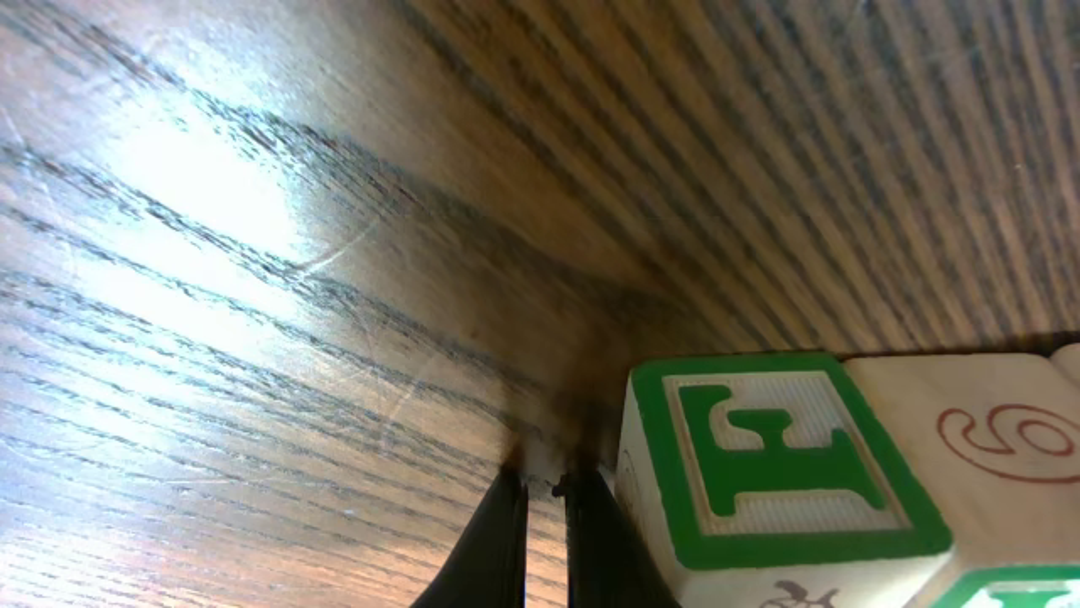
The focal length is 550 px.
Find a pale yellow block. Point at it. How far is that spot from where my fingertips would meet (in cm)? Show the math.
Where the fingertips would meet: at (536, 499), depth: about 9.5 cm
Pale yellow block: at (976, 412), depth: about 7.4 cm
Forward = object depth - fingertip depth = 7.4 - 9.5 = -2.1 cm
Right of the fingertips: about 6.0 cm
Down from the fingertips: about -1.9 cm
Distance = sqrt(forward^2 + right^2 + down^2) = sqrt((-2.1)^2 + 6.0^2 + (-1.9)^2) = 6.6 cm
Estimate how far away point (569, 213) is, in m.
0.061
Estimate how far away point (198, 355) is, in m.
0.072
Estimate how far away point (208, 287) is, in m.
0.065
